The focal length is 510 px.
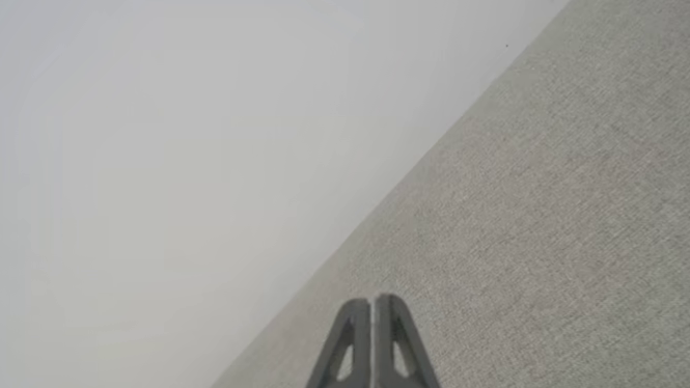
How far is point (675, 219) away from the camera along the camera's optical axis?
0.194 m

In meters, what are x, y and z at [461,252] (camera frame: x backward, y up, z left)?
(-0.294, -0.034, -0.068)

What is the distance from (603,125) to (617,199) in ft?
0.183

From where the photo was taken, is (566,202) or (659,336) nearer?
(659,336)

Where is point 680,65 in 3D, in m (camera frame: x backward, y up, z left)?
(-0.243, 0.062, -0.161)

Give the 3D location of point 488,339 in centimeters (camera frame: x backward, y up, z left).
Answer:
(-23.7, -6.9, -6.8)

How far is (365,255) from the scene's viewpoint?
404mm

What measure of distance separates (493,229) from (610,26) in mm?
151

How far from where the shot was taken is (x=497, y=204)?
0.294 meters

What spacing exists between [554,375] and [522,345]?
22 mm

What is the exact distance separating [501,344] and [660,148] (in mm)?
111

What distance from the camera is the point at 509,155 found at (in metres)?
0.316

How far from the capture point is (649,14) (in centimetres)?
29.0

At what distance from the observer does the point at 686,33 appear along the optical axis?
252 millimetres

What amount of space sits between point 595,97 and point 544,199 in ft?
0.228

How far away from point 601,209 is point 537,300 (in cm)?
5.0

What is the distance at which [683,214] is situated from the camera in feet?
0.635

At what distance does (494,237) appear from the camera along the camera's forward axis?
277 millimetres

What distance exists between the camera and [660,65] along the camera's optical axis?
254 millimetres
